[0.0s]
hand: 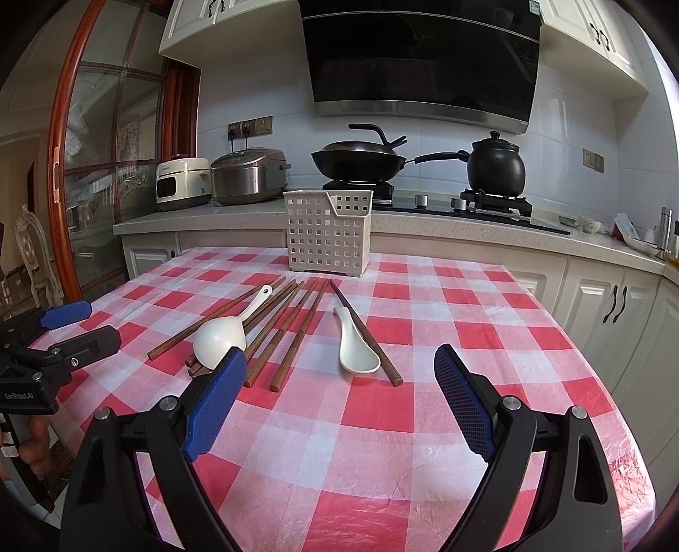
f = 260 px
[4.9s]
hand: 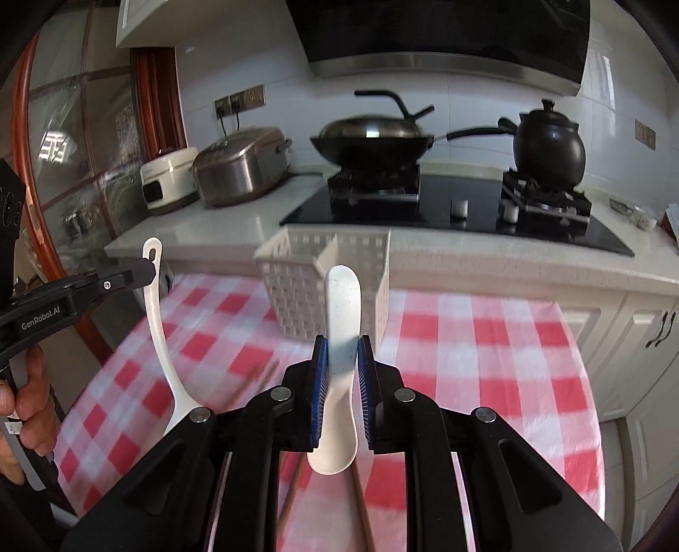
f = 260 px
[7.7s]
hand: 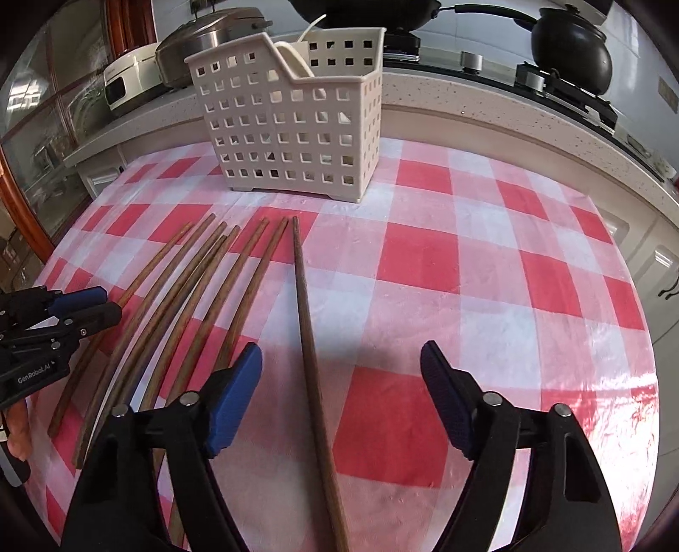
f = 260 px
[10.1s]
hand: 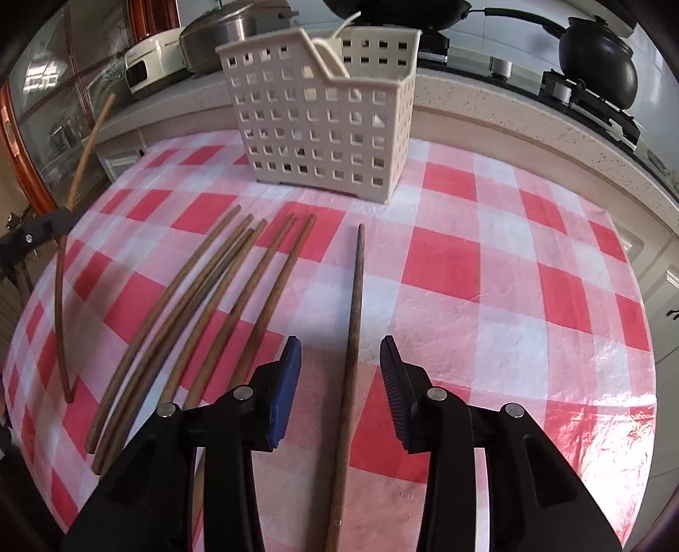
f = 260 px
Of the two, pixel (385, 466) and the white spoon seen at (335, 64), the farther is the white spoon seen at (335, 64).
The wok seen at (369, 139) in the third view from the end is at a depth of 46.0 cm.
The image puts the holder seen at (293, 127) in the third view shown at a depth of 17.1 cm.
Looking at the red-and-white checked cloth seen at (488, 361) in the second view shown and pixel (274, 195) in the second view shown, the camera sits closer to the red-and-white checked cloth seen at (488, 361) in the second view shown.
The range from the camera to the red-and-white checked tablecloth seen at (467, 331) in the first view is 29.3 cm.
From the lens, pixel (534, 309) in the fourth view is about 15.1 cm away.
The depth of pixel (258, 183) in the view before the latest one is 22.7 cm.
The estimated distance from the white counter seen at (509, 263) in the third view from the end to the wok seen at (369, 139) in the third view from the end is 34.2 cm.
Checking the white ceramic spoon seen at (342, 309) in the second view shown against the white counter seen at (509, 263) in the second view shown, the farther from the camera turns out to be the white counter.
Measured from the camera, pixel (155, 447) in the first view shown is 4.7 cm away.
